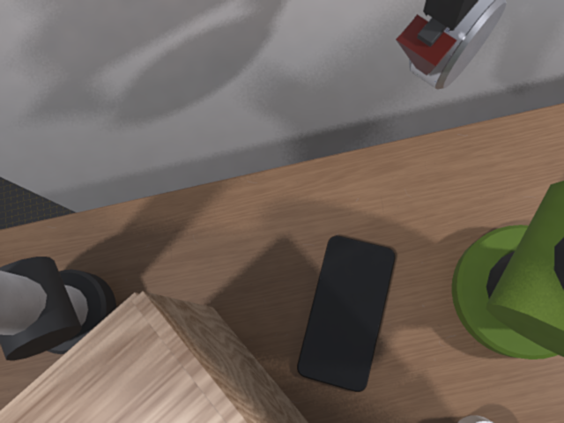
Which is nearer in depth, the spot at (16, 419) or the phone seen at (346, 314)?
spot at (16, 419)
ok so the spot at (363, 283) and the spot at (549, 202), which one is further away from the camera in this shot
spot at (363, 283)
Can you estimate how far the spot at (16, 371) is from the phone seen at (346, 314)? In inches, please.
15.0
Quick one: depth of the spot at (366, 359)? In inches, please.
21.8
